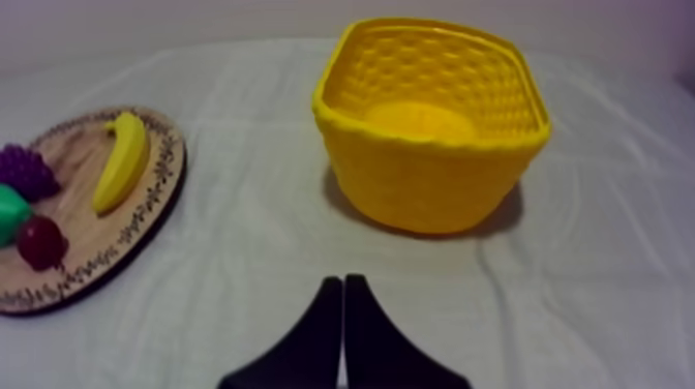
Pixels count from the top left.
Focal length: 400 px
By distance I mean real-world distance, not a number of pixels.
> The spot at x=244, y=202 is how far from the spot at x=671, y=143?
I get 56.2 cm.
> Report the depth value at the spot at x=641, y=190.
Its depth is about 37.4 cm.
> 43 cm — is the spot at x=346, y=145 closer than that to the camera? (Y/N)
Y
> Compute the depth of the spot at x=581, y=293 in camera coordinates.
28.9 cm.
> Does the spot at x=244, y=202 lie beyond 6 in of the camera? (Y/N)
Y
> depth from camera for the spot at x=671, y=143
I'd say 44.3 cm.
